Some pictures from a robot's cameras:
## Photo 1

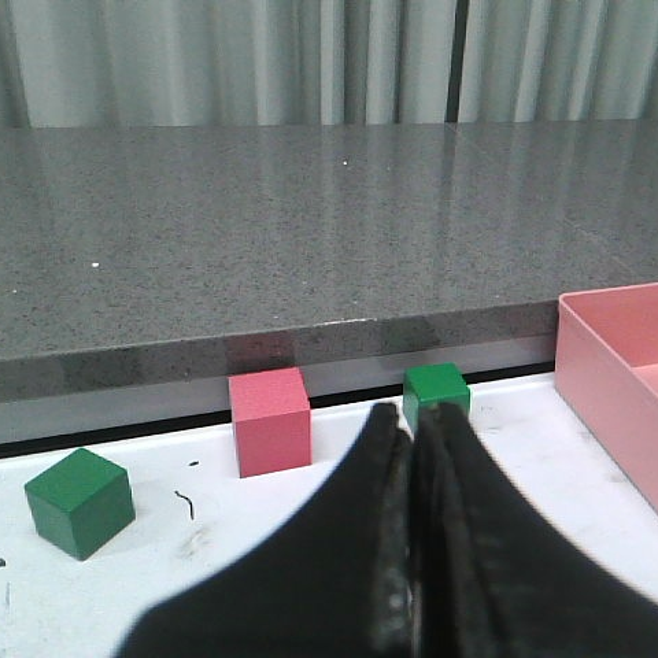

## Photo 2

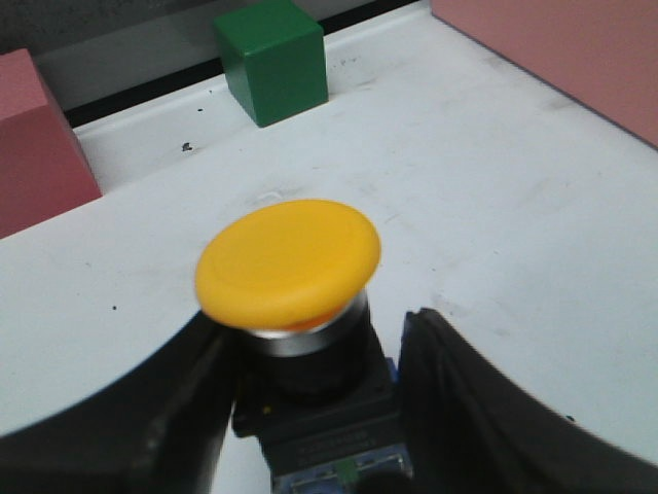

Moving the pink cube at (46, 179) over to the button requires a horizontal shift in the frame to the right.
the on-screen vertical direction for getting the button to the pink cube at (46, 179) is up
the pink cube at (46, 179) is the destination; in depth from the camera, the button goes farther
